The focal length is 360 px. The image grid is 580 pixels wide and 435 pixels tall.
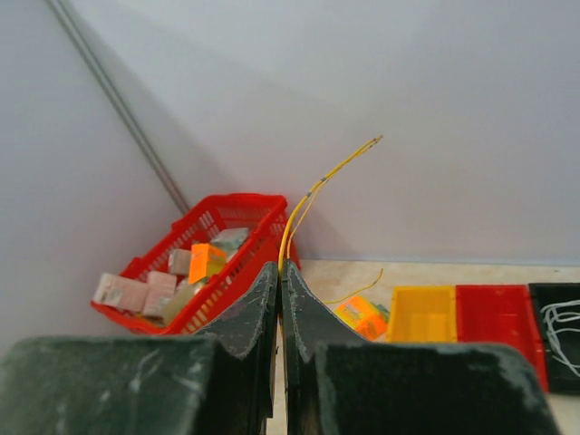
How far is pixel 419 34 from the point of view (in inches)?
23.43

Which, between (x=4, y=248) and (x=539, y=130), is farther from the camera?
(x=4, y=248)

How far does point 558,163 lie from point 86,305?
42.48 inches

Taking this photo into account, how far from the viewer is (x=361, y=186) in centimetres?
83.9

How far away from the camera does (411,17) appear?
1.918ft

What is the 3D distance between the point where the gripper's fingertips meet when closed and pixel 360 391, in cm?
11.9

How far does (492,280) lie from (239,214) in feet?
2.191

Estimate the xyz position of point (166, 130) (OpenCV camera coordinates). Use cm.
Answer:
(-34.6, -25.1, 99.1)

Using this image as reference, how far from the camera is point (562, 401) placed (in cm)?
54.5

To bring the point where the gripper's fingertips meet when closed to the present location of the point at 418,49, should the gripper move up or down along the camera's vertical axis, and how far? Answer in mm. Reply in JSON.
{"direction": "up", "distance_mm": 317}

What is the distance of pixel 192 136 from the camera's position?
963 mm

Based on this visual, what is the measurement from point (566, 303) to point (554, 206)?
0.191 metres

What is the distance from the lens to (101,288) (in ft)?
2.654

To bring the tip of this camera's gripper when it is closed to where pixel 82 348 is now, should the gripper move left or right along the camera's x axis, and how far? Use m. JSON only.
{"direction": "left", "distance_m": 0.016}

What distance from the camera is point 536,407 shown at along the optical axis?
31 millimetres

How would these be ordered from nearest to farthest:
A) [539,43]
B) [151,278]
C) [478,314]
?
[539,43], [478,314], [151,278]

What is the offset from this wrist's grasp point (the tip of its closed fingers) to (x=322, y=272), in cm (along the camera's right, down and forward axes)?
(9.4, 12.4, 84.0)

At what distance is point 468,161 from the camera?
2.285 ft

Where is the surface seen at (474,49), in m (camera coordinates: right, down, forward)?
(0.303, -0.281, 0.576)

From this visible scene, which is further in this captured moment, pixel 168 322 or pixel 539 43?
pixel 168 322

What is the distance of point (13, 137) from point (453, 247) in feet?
3.369

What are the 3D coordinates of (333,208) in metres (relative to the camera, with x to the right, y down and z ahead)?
(0.112, -0.030, 0.919)

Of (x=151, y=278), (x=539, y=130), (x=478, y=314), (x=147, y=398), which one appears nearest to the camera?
(x=147, y=398)

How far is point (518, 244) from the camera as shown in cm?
76.3

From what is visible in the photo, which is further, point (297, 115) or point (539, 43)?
point (297, 115)

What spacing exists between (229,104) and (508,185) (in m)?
0.631

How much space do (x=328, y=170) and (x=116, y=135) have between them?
1.946 feet
